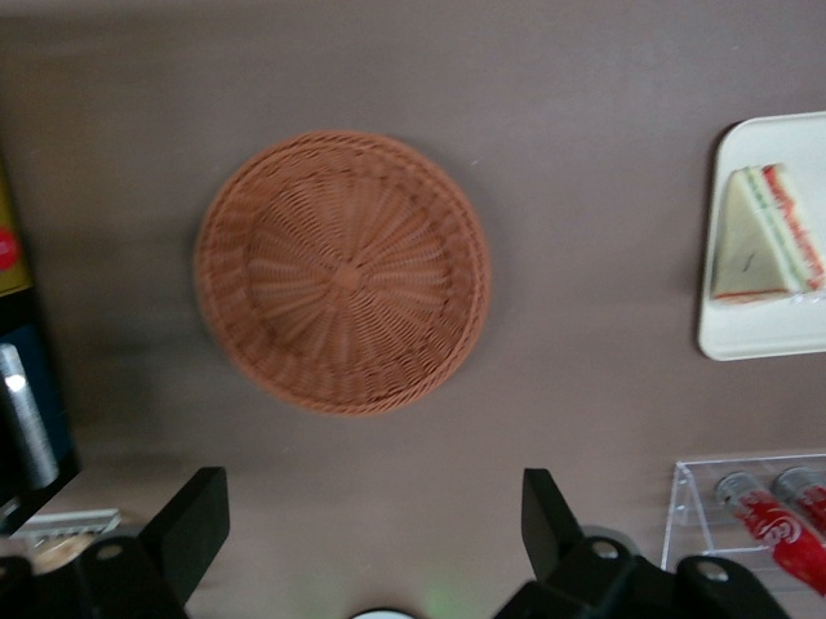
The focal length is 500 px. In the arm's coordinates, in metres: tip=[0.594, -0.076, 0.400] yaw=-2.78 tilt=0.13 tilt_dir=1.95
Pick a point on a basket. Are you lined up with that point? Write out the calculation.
Basket: pixel (342, 265)
Where the gripper would land: (401, 257)
Gap right in the picture ~ -0.063 m
Gap up in the picture ~ -0.007 m
Picture right, in the arm's axes = (cos(yaw), sin(yaw)) = (cos(-2.78), sin(-2.78)) = (-0.935, -0.354)
Picture up, in the arm's axes = (-sin(yaw), cos(yaw)) = (0.354, -0.935)
Move = gap right * picture right + gap up * picture up = -0.063 * (-0.935, -0.354) + (-0.007) * (0.354, -0.935) = (0.056, 0.029) m
New position = tip + move = (0.594, -0.076) + (0.056, 0.029) = (0.650, -0.047) m
Length of the move = sqrt(0.056**2 + 0.029**2) = 0.063 m
Lined up (within 0.02 m)? 0.063 >= 0.02, so no
